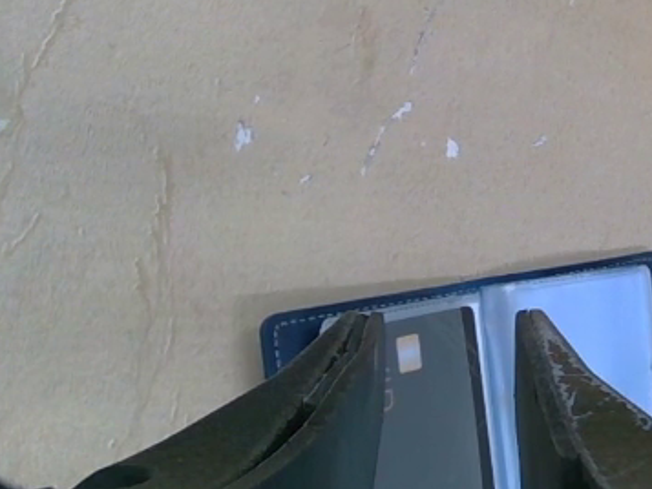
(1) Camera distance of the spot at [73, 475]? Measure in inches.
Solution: Roughly 9.0 in
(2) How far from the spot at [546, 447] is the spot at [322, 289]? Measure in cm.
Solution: Roughly 17.0 cm
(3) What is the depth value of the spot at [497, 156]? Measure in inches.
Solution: Roughly 10.8 in
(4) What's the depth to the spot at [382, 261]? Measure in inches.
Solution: Roughly 10.2 in
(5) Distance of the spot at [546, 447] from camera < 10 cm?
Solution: Yep
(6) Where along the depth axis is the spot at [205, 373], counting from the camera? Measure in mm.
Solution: Roughly 240 mm
